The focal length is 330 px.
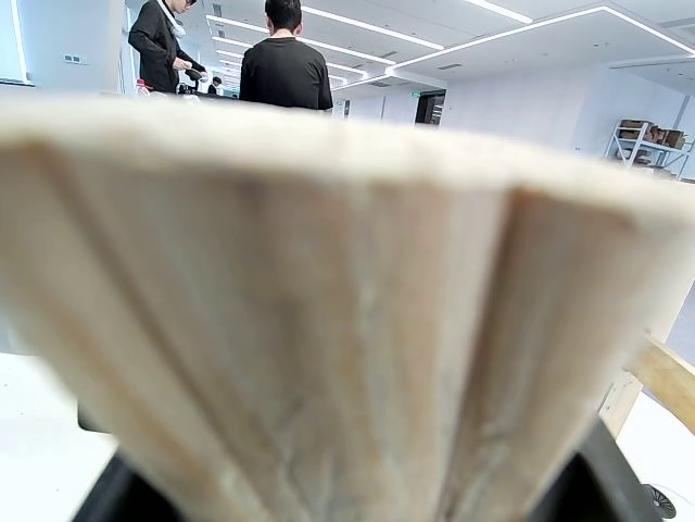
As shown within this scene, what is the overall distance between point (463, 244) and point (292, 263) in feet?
0.074

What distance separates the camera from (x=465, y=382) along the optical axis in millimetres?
51

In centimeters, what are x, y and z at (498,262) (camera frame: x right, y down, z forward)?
(1.9, -0.2, 4.5)

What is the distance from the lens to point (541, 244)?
0.043 metres

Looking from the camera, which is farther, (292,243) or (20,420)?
(20,420)

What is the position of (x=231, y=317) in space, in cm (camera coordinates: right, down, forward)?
(-1.8, 0.6, 4.5)

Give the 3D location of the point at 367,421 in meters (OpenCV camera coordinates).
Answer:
(0.001, 0.023, 0.052)

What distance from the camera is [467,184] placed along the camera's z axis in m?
0.041

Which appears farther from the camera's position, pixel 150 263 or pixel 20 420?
pixel 20 420

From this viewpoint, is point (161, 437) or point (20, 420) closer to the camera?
point (161, 437)

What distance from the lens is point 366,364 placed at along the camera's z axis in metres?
0.048

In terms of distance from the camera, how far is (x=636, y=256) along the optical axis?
0.041 meters

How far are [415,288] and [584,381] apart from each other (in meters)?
0.029

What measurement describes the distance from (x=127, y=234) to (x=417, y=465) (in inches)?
2.19

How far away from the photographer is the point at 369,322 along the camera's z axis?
0.151ft

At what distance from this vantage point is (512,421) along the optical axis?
52 mm

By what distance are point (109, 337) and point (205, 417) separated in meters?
0.018

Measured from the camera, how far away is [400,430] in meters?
0.053

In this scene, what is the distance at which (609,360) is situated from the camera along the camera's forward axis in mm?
47

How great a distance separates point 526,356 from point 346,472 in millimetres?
35
